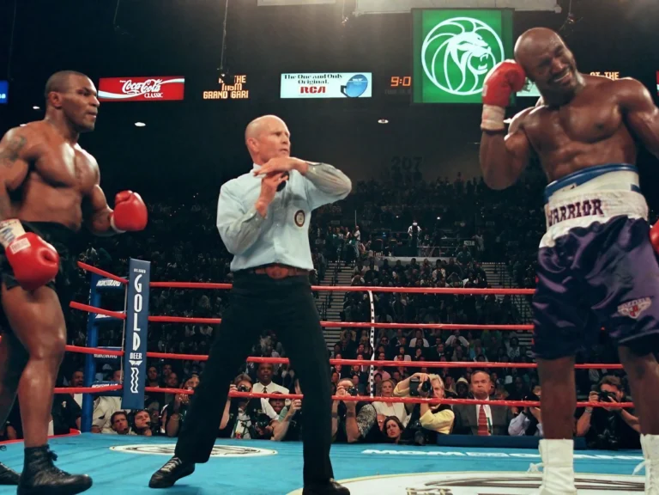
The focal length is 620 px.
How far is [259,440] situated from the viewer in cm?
382

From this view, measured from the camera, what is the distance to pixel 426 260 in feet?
33.8

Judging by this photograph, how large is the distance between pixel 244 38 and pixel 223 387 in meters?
10.2

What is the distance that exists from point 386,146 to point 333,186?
11.7 meters

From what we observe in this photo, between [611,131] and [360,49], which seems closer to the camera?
[611,131]

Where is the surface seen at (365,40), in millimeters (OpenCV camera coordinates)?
(612, -3554, 10726)

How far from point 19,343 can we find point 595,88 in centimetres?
203

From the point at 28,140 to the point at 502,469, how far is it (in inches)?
87.3

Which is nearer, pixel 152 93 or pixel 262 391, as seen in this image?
pixel 262 391

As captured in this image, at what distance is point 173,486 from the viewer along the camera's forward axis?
204 centimetres

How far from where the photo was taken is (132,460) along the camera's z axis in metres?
2.64

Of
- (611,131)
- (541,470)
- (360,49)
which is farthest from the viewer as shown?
(360,49)

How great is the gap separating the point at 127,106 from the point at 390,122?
5.25 meters

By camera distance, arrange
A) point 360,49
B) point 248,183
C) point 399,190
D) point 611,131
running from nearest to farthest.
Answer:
point 611,131 < point 248,183 < point 360,49 < point 399,190

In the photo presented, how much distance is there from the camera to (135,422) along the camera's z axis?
4.41 metres

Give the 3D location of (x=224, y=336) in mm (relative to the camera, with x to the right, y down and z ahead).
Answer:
(-353, 298, 2086)

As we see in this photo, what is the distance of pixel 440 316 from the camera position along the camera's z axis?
361 inches

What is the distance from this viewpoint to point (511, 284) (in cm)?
1055

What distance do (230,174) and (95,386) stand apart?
9987 mm

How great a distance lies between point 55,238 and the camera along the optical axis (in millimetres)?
2043

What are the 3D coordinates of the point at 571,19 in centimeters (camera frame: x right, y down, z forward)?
(298, -280, 770)

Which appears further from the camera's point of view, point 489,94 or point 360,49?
point 360,49

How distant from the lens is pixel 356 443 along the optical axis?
3.86 m
